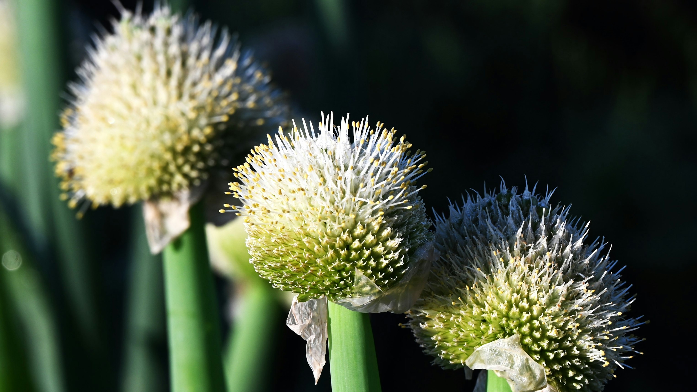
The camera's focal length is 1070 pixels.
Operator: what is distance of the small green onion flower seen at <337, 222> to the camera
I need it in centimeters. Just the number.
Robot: 21.8
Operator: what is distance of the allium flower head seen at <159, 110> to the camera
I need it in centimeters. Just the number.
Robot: 28.1
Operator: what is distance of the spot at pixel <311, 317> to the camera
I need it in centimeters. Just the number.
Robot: 23.5
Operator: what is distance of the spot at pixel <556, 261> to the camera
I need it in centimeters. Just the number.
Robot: 23.2
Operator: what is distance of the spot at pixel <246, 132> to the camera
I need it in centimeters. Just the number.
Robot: 29.1
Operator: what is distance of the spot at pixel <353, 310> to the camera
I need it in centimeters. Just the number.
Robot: 22.7
